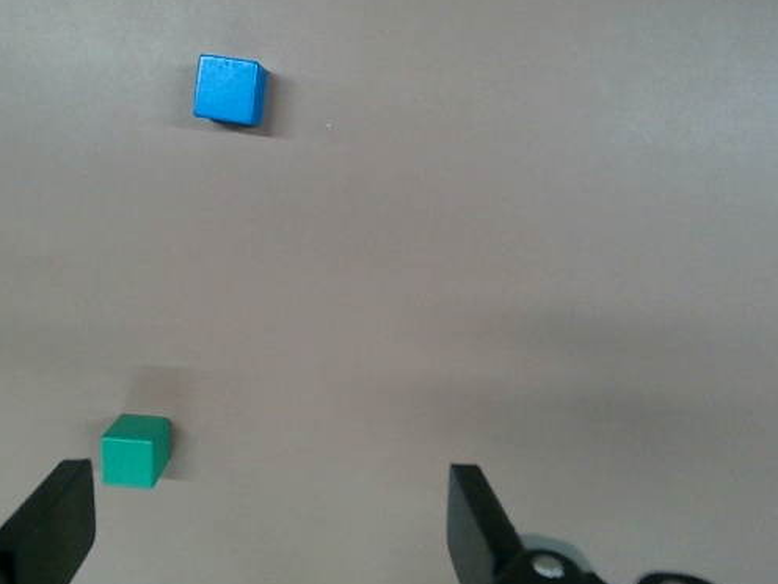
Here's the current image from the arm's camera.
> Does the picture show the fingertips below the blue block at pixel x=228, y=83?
Yes
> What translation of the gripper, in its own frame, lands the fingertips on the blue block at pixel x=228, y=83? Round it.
Left 0.06 m, up 0.16 m, forward 0.35 m
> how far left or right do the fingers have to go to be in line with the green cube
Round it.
Left 0.15 m
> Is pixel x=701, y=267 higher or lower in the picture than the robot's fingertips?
Higher
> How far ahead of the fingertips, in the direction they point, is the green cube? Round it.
0.38 m
